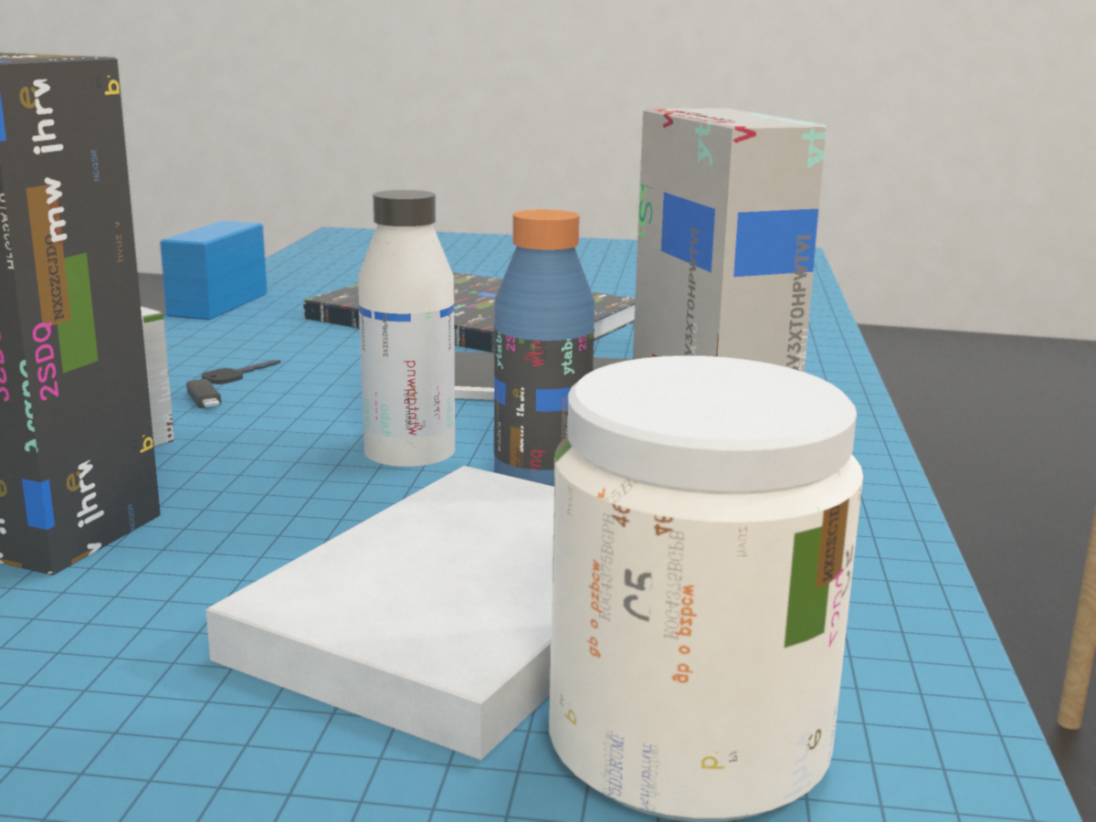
Depth of the block at column 213, row 269 from the viewer?
1. 85.3 cm
2. 158.6 cm
3. 45.9 cm
=> 1
From this vantage point, how far off is the bottle at column 406, row 334?
1. 57.1 cm
2. 86.6 cm
=> 1
Depth check: is the box at column 413, row 614 in front of the spot at pixel column 903, row 352 from the camera's point of view?
1. No
2. Yes
=> 2
which one is more distant the spot at pixel column 429, row 690 or the spot at pixel column 760, row 173
1. the spot at pixel column 429, row 690
2. the spot at pixel column 760, row 173
=> 2
How far away does the spot at pixel column 563, row 489 sit from the point where this was shot?
1. 6.9 cm
2. 33.0 cm
3. 15.1 cm
=> 2
What's the z-distance of the spot at pixel column 730, row 444 from the camera?
1. 29.9 cm
2. 16.7 cm
=> 1
